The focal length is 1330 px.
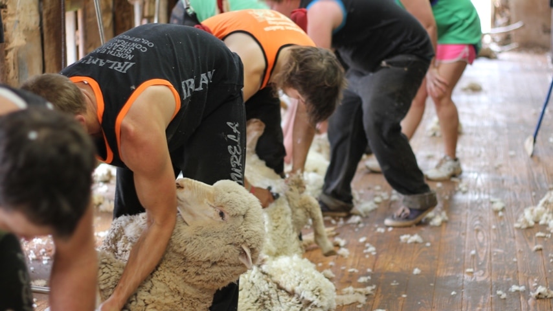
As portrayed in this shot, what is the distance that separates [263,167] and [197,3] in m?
1.41

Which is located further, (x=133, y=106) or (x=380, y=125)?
(x=380, y=125)

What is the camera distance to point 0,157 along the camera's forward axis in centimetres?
216

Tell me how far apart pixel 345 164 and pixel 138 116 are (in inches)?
167

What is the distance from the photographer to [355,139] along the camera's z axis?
7539 mm

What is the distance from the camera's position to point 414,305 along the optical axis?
5449 millimetres

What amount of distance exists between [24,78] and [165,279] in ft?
9.74

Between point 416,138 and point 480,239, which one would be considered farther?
point 416,138

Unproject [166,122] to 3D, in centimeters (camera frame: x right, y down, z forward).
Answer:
(-30, -9, 366)

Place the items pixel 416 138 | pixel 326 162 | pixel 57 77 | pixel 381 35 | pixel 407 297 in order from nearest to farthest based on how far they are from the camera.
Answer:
pixel 57 77, pixel 407 297, pixel 381 35, pixel 326 162, pixel 416 138

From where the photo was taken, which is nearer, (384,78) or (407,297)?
(407,297)

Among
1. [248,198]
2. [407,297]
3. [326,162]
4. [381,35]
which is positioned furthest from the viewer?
[326,162]

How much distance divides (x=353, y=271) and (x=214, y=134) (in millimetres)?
2058

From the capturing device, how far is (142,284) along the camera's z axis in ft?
12.6

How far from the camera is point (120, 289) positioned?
368cm

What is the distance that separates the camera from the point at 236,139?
427 cm

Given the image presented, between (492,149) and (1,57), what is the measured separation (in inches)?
196

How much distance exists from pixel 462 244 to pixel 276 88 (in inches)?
73.9

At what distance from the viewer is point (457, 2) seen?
28.0 feet

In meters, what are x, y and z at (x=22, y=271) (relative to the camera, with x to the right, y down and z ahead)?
(-0.48, 0.22, 2.53)

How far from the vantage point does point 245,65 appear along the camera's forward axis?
16.1ft

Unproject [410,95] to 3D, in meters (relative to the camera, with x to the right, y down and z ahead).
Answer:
(0.70, -0.31, 6.91)

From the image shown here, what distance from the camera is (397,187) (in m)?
7.31
